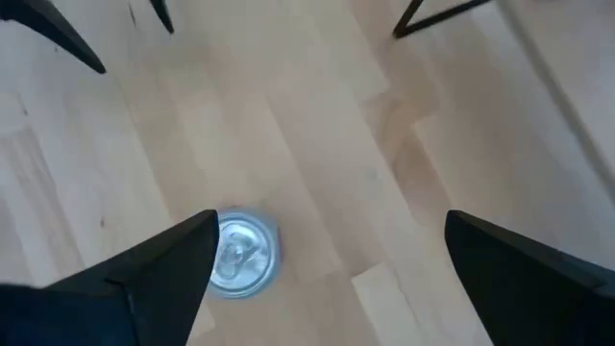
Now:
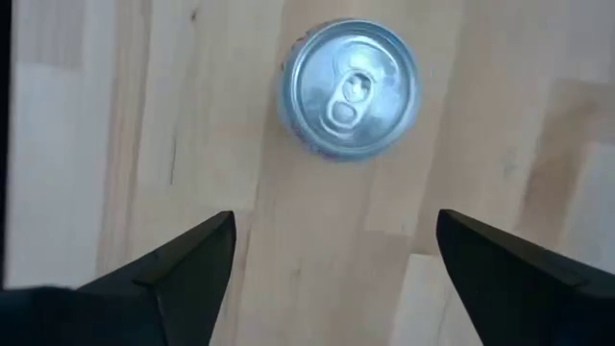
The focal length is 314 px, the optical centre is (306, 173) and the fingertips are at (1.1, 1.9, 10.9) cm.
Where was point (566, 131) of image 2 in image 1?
[393, 127]
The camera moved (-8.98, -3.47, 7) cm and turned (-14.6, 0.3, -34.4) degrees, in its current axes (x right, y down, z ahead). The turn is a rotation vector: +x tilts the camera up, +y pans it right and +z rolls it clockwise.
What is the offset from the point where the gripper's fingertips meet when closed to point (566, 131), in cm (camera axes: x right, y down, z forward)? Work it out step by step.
In image 1: (393, 127)
Lens distortion: small
With the camera's turn undone = (393, 127) rotated by (14.6, -0.3, 34.4) degrees = (431, 107)
Shift in x = 431 − 566 = -135 px
Pixels from centre = 431 − 306 = 125 px
Depth = (focal length × move right − pixels from centre × move ahead) ÷ shift = (314 × (-8.98) − 125 × 7) ÷ (-135) = (-2819.72 − 875) ÷ (-135) = -3694.72 ÷ (-135) = 27.4 cm
Right of the camera ≈ 23.0 cm
Down from the camera ≈ -3.7 cm
Offset = (right, down, depth) − fingertips = (23.0, -3.7, 27.4) − (1.1, 1.9, 10.9) = (21.9, -5.6, 16.5) cm
Between the fingers? no
